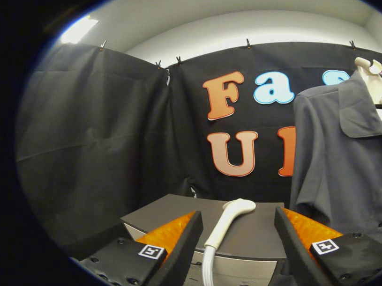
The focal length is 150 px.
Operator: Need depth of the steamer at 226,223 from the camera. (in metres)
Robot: The steamer at 226,223 sits about 0.359 m away.
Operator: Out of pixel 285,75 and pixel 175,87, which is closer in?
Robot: Pixel 285,75 is the nearer one.
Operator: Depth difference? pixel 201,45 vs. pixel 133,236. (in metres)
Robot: Pixel 201,45 sits 0.681 m further back.
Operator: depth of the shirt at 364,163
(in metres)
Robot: Somewhere near 0.132 m.
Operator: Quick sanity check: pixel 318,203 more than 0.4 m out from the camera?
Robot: no
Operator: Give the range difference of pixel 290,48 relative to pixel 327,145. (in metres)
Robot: It's 0.524 m farther away.
